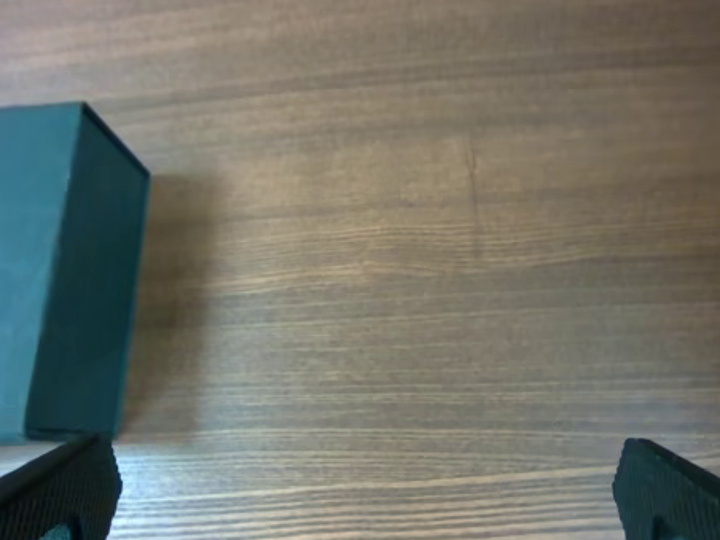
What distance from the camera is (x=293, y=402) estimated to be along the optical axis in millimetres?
306

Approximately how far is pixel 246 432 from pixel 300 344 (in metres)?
0.060

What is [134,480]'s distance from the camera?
0.300 metres

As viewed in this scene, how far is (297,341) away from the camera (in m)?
0.318

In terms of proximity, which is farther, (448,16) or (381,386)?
(448,16)

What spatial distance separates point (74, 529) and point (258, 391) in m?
0.231

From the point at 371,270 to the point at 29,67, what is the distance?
0.326 meters

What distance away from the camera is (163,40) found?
409 millimetres

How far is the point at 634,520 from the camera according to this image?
88 mm

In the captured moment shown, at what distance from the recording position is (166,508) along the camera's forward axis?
294 millimetres

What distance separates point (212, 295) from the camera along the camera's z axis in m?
0.334

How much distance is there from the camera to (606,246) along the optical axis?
32.0 cm

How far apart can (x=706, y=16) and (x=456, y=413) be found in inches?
13.37

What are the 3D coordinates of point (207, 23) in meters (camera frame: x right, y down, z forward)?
(-0.121, -0.196, 0.411)

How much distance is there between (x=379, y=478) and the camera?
28.8 centimetres

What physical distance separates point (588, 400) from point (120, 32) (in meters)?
0.436

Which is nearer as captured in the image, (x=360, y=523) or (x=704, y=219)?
(x=360, y=523)

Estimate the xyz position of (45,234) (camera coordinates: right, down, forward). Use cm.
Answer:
(-16.1, -1.8, 26.6)

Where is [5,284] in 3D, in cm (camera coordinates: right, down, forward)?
(-17.7, 0.7, 25.8)

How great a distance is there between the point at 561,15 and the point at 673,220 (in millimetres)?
177

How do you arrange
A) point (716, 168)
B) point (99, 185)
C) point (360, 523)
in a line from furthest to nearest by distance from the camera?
point (716, 168) → point (99, 185) → point (360, 523)

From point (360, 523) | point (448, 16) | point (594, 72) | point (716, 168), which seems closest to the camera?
point (360, 523)

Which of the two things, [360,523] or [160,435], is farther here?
[160,435]
